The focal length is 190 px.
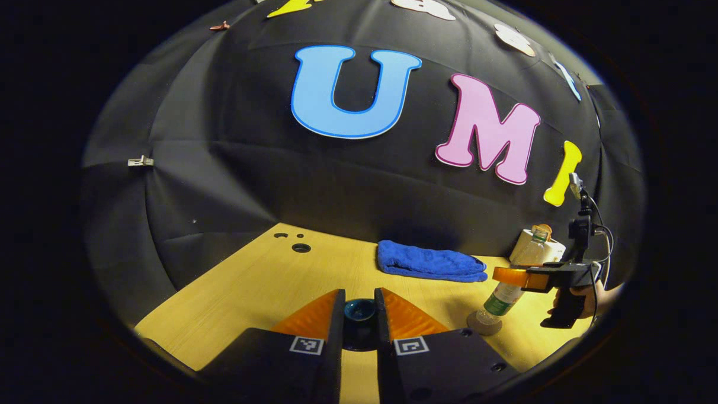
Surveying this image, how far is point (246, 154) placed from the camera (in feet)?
1.578

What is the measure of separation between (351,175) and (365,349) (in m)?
0.454

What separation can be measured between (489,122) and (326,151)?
0.466 metres

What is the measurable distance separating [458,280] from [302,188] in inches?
21.18

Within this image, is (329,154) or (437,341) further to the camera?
(329,154)

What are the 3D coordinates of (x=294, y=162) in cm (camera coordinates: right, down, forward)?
(-17.7, -12.6, 49.2)

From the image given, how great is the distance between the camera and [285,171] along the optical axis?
0.506 m

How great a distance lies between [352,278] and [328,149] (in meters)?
0.369

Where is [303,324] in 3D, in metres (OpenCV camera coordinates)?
(-0.031, 0.077, 0.082)

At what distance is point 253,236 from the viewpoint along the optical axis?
0.588m

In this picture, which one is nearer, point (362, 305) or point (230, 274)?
point (362, 305)

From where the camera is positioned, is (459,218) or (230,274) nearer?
(230,274)

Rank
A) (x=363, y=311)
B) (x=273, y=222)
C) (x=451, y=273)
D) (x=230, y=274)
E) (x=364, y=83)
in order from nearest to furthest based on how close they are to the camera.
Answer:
(x=363, y=311)
(x=230, y=274)
(x=364, y=83)
(x=451, y=273)
(x=273, y=222)

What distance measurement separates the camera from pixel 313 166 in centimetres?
49.6

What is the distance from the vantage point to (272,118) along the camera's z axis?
0.436 metres

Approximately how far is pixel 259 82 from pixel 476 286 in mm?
909

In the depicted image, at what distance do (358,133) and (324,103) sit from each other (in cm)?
12.7

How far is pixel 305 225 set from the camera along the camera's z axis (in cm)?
59.4

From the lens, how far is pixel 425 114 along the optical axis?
413 mm

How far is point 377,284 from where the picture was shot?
403mm

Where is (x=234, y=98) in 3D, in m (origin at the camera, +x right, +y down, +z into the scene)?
(-0.380, -0.366, 0.406)

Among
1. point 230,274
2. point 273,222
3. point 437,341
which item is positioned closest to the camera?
point 437,341

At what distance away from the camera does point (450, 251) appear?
571 millimetres
